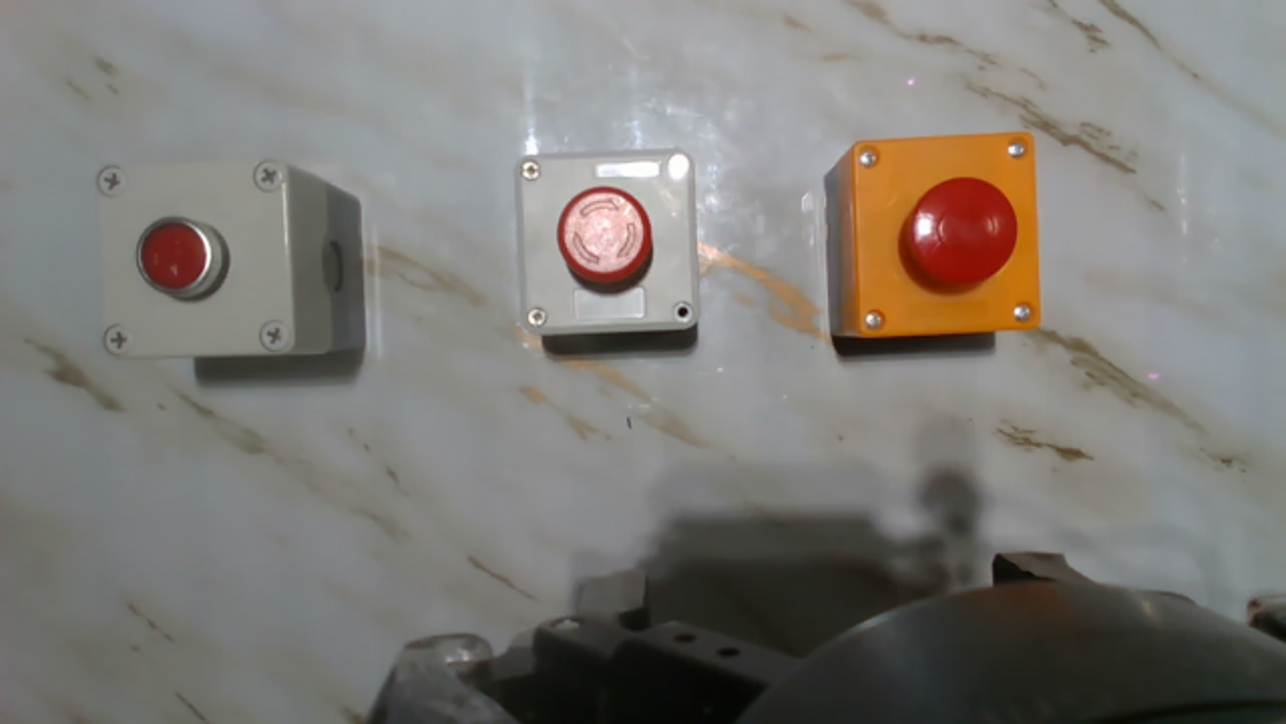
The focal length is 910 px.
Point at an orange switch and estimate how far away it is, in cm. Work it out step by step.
Pixel: (935, 240)
Edge pixels: (829, 240), (1038, 231)
Size in pixels = sqrt((1038 - 829)**2 + (240 - 231)**2) = 209 px
True size ~ 8.5 cm
Depth = focal length * true size / size in pixels = 910 * 8.5 / 209 = 37.0 cm
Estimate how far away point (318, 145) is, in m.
0.425
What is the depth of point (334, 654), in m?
0.431
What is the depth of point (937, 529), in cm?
42.9
